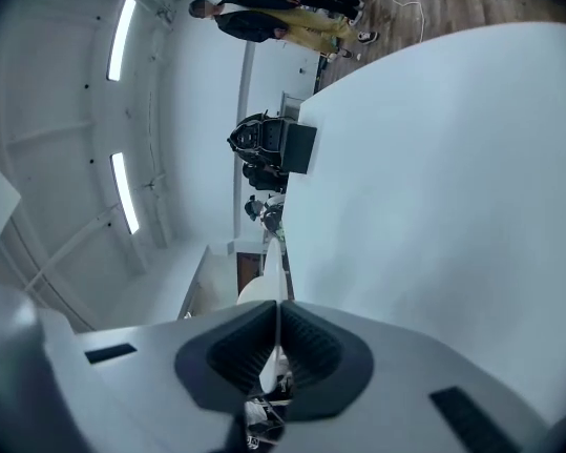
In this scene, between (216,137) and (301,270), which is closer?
(301,270)

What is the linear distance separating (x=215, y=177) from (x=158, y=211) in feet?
4.692

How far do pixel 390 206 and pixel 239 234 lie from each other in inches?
144.38

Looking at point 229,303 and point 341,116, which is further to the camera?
point 229,303

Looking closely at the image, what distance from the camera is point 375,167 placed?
0.177 metres

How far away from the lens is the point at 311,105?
438mm

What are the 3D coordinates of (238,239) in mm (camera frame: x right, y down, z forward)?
(-1041, 302, 3666)

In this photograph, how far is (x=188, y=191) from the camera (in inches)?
116.19

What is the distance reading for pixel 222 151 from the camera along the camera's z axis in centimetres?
269.0

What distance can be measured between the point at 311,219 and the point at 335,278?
0.608ft

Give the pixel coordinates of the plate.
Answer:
(273, 255)

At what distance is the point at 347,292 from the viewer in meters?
0.215

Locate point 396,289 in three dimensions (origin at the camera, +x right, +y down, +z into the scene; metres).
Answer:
(0.110, 0.061, 0.131)

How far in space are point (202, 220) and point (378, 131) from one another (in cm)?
368.7

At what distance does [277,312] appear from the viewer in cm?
10.2

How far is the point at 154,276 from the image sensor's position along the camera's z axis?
254.3cm

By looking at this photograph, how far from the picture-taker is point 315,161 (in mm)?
398

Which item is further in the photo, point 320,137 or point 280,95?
point 280,95
